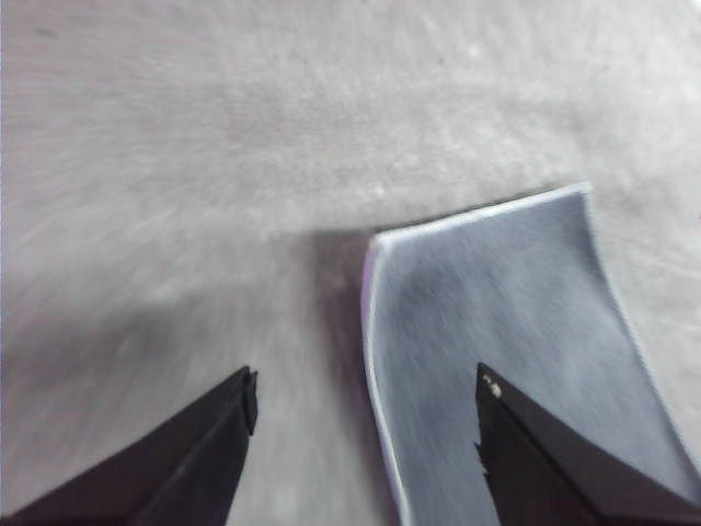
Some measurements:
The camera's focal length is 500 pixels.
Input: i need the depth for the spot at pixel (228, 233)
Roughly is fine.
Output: 21 cm.
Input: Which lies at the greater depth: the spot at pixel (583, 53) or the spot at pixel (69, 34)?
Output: The spot at pixel (583, 53).
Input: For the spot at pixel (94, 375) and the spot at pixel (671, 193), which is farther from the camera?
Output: The spot at pixel (671, 193).
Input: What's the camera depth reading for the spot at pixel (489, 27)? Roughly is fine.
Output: 38 cm.
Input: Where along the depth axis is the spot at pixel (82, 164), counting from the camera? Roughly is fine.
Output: 19 cm.
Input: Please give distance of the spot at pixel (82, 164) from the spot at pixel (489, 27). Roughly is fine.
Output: 31 cm.
